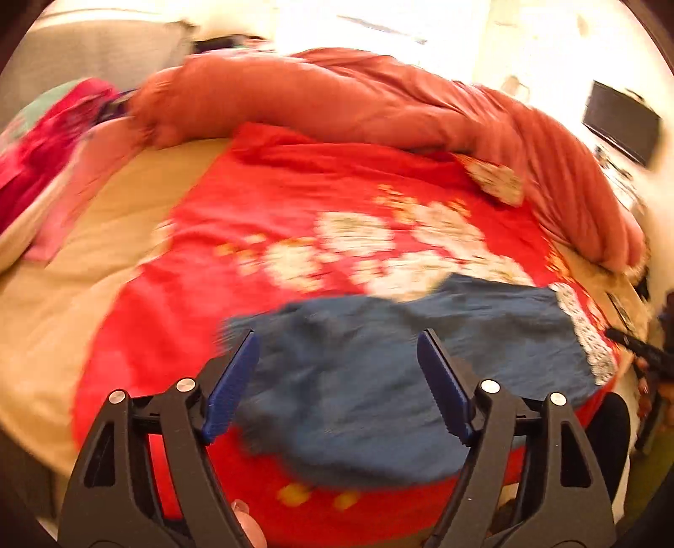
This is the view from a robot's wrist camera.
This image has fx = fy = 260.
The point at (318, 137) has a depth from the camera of fifty-five centimetres.
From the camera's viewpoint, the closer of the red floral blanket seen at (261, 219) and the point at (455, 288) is the point at (455, 288).
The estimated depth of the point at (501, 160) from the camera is fifty-seven centimetres.
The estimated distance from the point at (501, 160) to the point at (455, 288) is fifty-three centimetres.
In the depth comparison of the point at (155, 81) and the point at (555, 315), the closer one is the point at (555, 315).
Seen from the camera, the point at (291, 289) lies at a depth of twenty-eight centimetres.
